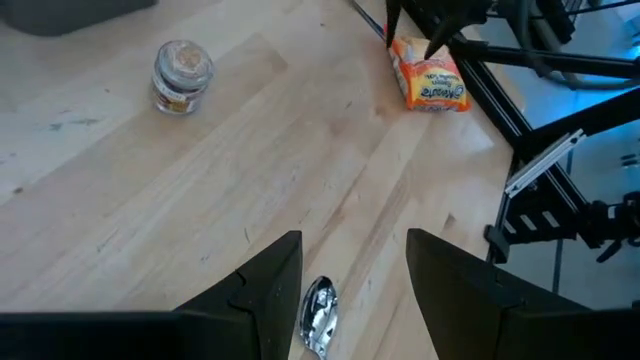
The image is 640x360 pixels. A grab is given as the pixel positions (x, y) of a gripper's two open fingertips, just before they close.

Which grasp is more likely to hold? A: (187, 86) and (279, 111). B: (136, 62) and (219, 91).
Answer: B

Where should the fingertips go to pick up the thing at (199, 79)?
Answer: [[138, 64], [217, 96]]

